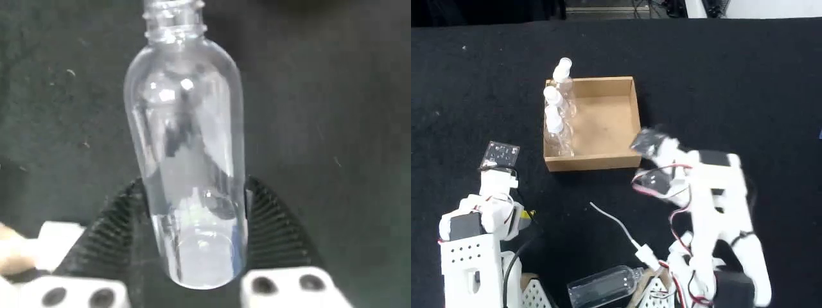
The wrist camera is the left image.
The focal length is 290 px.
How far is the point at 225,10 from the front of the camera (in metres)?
0.119

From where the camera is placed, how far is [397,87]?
141mm

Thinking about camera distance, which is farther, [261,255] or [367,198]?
[367,198]

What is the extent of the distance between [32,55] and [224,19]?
81mm

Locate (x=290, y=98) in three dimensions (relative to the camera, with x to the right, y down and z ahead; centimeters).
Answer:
(4.2, -2.5, 13.7)

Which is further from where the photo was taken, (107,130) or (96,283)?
(107,130)

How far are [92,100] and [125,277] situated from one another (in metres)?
0.077

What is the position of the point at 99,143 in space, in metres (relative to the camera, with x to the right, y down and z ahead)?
(-0.048, -0.003, 0.138)

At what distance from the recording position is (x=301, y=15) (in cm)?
12.4

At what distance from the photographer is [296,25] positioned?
125 mm

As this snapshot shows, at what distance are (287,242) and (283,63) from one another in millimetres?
78

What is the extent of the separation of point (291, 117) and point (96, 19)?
0.096 m

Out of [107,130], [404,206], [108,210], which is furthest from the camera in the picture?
[404,206]

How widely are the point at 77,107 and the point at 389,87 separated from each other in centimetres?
14.6

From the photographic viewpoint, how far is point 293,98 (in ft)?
0.450

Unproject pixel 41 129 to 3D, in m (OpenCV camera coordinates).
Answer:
(-0.073, -0.010, 0.133)

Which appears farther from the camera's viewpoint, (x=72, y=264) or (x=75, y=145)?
(x=75, y=145)

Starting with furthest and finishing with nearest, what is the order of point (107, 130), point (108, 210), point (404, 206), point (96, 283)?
point (404, 206) → point (107, 130) → point (108, 210) → point (96, 283)

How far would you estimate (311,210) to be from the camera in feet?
0.539

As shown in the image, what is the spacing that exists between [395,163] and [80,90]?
16.3 centimetres

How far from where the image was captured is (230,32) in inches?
4.84

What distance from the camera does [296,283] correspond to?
77mm

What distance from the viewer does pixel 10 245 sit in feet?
0.522
